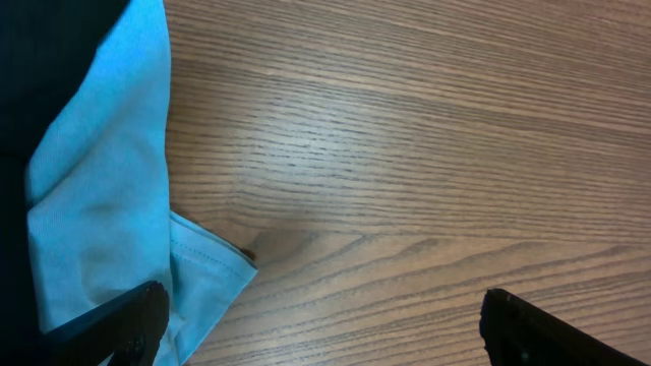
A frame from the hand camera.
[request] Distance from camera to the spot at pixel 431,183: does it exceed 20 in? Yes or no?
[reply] no
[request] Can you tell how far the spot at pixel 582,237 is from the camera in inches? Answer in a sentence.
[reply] It's 10 in away.
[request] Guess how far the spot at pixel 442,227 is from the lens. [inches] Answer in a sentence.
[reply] That's 9 in.
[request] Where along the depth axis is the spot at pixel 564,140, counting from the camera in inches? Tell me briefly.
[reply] Somewhere near 10 in.
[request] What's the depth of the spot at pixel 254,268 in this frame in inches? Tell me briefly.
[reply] About 7 in.
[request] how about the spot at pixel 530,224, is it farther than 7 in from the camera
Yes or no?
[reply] yes
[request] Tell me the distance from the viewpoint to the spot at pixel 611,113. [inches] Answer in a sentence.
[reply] Its depth is about 10 in.
